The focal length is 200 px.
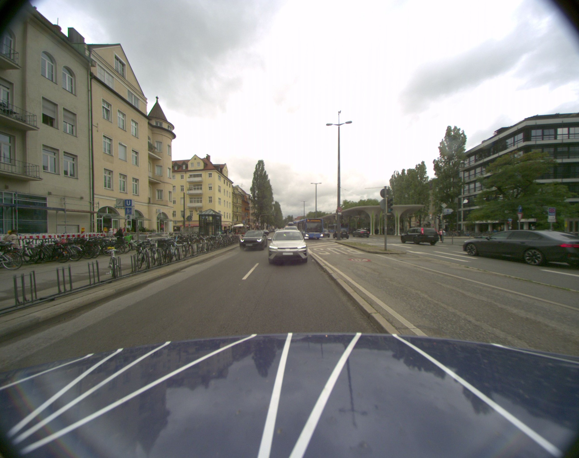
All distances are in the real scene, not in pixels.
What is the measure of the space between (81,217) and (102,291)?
2103 centimetres

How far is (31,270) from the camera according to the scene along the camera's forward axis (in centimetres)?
828

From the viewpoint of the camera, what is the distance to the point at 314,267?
8.54 metres

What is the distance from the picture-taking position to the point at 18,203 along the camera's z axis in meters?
14.3

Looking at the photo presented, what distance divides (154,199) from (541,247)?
39.4 meters

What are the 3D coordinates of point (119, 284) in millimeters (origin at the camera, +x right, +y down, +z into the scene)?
(-5221, 1625, 6197)

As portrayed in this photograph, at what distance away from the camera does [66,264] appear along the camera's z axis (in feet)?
31.2

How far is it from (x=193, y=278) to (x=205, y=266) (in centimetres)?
230

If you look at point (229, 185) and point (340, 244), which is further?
point (229, 185)

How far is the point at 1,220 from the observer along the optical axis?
552 inches

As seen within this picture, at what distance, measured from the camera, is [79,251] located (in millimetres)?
10745

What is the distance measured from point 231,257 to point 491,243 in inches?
549

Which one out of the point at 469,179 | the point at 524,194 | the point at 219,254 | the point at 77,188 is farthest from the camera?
the point at 469,179

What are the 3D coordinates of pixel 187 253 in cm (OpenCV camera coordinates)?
(-529, 114, 1044)

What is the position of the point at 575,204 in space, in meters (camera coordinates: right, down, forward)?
(24.31, -2.29, 17.34)

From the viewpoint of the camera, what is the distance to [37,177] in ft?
52.7

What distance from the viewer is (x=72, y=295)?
16.4 feet

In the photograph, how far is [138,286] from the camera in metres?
5.96

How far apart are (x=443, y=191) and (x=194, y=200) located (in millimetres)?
66601

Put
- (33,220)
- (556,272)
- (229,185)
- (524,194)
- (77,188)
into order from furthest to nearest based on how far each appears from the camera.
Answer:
(229,185) → (524,194) → (77,188) → (33,220) → (556,272)

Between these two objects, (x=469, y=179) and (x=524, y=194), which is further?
(x=469, y=179)

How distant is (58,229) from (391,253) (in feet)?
86.3

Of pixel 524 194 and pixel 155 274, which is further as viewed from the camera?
pixel 524 194
